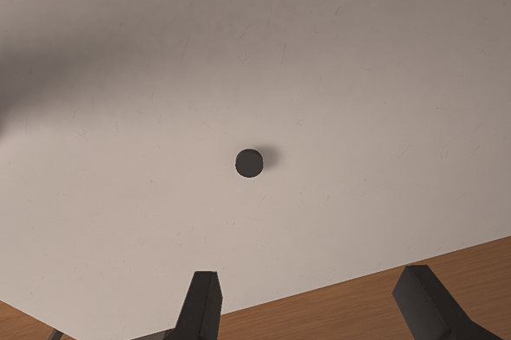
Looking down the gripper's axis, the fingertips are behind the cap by 6.6 inches.
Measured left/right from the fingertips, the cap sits 1.4 inches left.
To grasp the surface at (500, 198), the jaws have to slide right.
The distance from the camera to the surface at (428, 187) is 12.5 inches.
